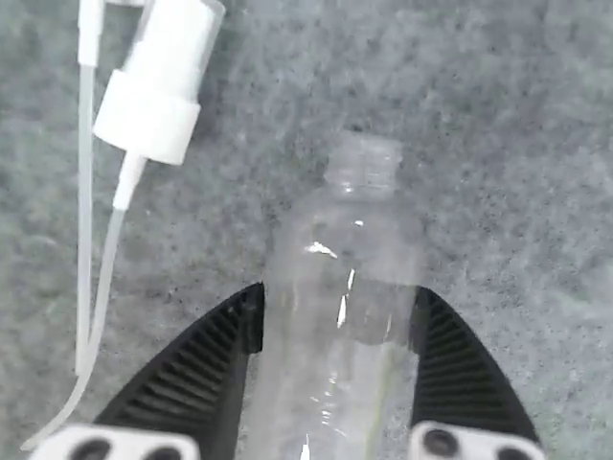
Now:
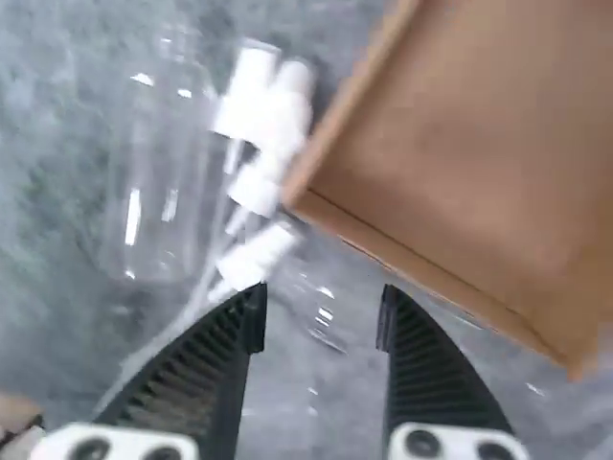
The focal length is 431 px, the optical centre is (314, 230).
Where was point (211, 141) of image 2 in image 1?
out of view
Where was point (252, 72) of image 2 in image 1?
out of view
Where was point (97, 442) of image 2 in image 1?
on the gripper
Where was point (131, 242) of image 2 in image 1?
out of view
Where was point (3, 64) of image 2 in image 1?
out of view
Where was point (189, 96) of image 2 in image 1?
out of view
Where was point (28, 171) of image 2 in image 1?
out of view
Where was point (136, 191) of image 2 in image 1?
out of view
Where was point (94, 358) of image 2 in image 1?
out of view
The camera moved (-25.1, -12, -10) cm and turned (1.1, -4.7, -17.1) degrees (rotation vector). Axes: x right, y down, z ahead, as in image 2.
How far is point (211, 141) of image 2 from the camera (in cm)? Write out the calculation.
In image 1: out of view, so can't triangulate
Depth by eye ≈ 20.9 cm
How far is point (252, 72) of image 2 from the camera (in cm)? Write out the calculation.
In image 1: out of view, so can't triangulate
Depth by eye ≈ 19.9 cm
